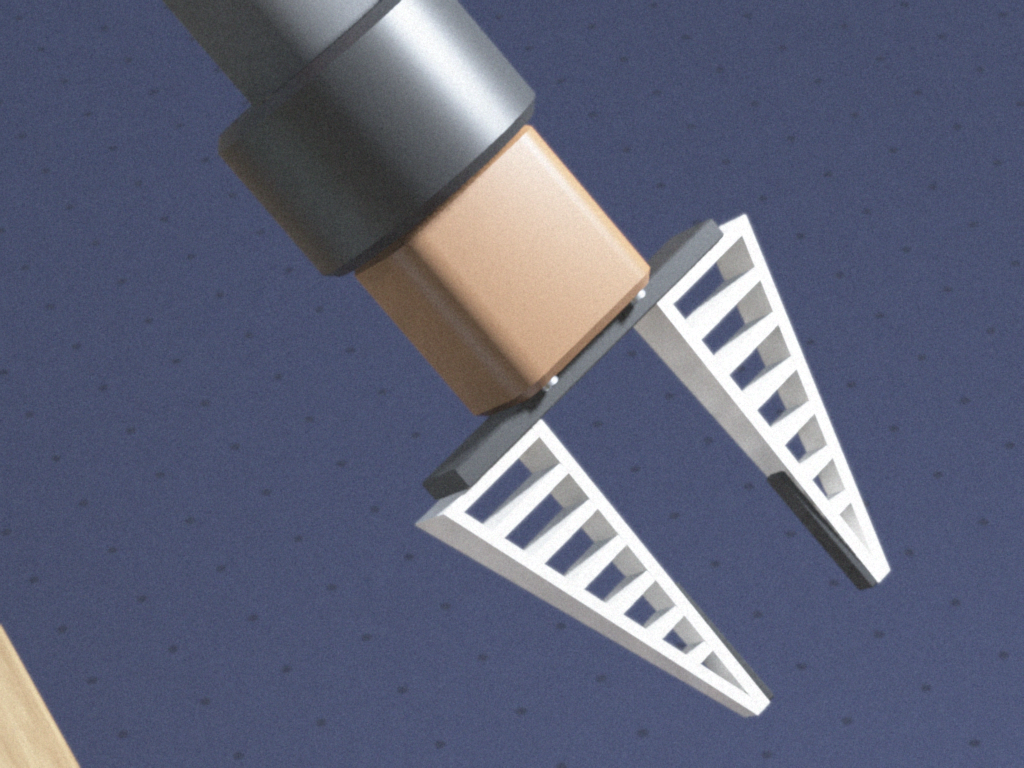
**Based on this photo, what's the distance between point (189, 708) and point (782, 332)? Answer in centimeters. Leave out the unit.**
113

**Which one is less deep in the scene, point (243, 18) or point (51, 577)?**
point (243, 18)

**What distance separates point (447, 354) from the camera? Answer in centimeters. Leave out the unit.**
82

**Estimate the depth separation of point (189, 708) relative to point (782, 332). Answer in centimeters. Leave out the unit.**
108

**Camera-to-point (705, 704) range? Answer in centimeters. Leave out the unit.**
190

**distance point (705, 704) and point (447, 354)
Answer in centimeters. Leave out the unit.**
110

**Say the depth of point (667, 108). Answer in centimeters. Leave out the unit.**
237

